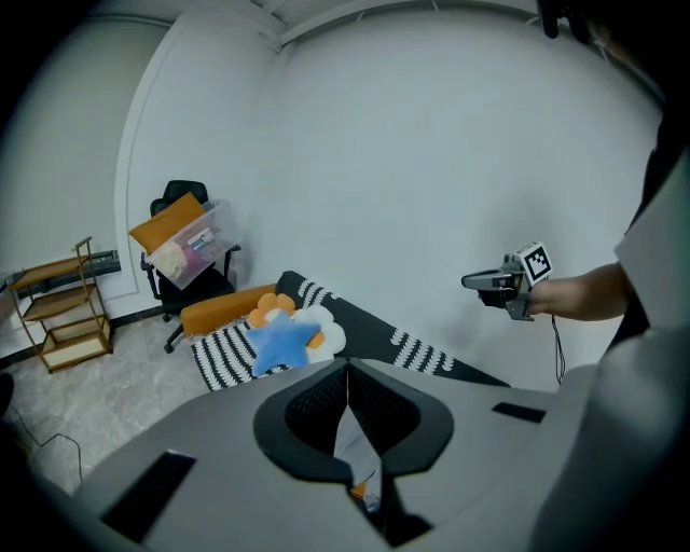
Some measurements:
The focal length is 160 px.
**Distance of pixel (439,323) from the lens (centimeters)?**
66.8 centimeters.

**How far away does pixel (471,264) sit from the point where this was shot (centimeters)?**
56.3 centimeters, roughly.

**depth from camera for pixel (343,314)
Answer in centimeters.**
Depth: 86.0 centimeters.

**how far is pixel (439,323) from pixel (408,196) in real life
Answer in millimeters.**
Around 591 millimeters.

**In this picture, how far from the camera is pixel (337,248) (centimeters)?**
I'd estimate 89.3 centimeters.

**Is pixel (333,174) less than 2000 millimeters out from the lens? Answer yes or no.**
yes

